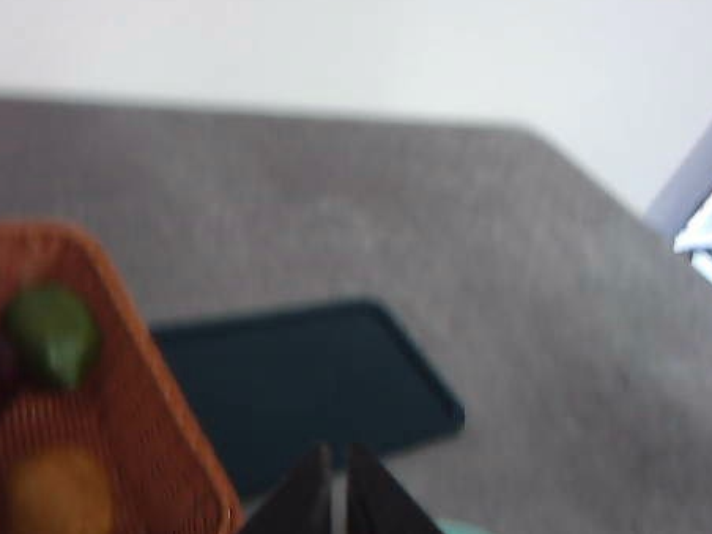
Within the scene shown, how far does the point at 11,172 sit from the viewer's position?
647 mm

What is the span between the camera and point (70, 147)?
2.329 feet

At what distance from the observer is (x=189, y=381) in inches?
21.00

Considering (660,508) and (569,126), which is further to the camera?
(569,126)

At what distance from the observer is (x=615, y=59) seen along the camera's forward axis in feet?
4.266

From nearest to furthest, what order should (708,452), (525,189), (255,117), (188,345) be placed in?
(188,345), (708,452), (255,117), (525,189)

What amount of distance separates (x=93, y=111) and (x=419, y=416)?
0.484 metres

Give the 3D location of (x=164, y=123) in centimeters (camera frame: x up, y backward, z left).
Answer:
(16.3, -81.5, 21.7)

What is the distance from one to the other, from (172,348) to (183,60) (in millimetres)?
412

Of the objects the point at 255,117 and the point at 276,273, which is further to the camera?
the point at 255,117

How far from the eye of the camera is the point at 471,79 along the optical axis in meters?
1.126

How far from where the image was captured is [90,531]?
0.363 meters

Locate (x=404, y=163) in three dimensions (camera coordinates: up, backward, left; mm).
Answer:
(141, -975, -65)

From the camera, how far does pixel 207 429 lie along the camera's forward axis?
19.94 inches

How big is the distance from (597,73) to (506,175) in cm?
36.9

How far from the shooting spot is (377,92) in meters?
1.031

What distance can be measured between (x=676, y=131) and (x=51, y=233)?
58.60 inches
